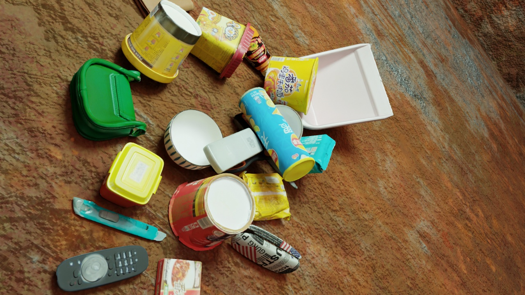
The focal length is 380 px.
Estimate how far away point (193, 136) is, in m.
0.697
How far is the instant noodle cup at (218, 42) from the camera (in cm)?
84.4
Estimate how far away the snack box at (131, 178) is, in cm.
62.4
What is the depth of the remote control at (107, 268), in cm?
58.1
